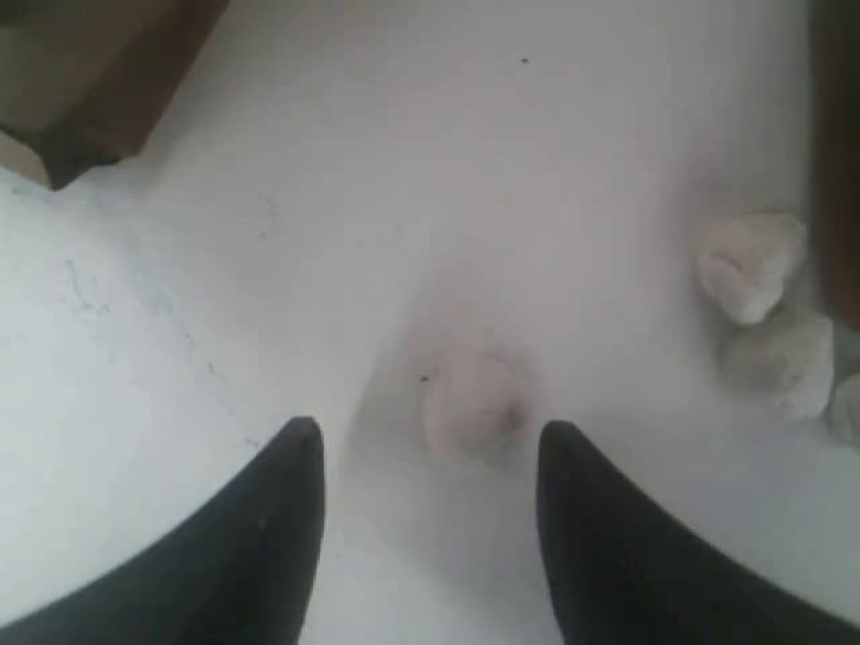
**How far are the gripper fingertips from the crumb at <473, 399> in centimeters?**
around 1.9 cm

